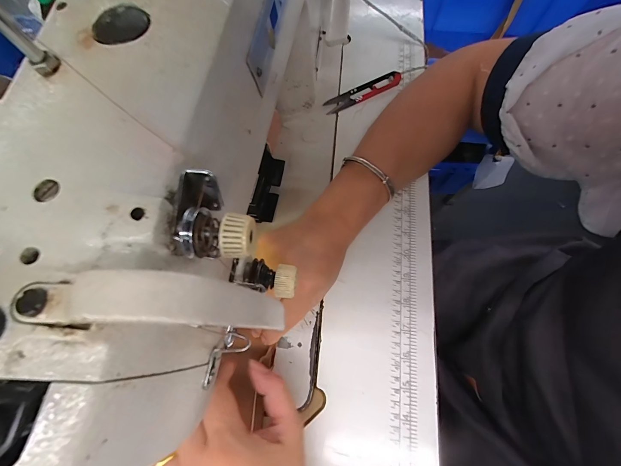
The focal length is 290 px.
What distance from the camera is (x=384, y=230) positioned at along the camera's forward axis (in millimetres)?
316

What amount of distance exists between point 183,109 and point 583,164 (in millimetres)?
321

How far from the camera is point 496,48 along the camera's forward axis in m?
0.270

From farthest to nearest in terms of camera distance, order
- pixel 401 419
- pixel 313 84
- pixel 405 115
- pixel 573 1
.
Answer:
1. pixel 573 1
2. pixel 313 84
3. pixel 405 115
4. pixel 401 419

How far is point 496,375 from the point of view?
37.0 cm

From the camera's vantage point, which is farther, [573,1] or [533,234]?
[573,1]

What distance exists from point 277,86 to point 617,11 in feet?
0.852

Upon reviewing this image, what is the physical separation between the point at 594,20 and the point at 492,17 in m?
0.685

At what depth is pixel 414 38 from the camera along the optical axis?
15.24 inches

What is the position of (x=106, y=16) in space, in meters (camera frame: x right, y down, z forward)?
(-0.079, -0.084, 0.112)

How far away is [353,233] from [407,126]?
0.432ft

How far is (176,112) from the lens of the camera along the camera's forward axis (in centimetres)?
10.3

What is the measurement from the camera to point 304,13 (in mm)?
258

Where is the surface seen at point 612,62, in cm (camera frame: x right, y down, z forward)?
(21.4, -12.0, 20.4)

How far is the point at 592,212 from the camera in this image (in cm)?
30.3

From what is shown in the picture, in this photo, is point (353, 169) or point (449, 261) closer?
point (353, 169)

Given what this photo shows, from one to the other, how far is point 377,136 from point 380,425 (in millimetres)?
286

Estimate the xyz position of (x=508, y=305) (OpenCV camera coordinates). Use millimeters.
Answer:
(268, 97, 390)

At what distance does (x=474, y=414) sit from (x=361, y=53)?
49.6 centimetres

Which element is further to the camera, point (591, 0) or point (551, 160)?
point (591, 0)

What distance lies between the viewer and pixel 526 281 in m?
0.400

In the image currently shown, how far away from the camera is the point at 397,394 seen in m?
0.265

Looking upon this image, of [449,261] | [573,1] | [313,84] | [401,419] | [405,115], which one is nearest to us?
[401,419]
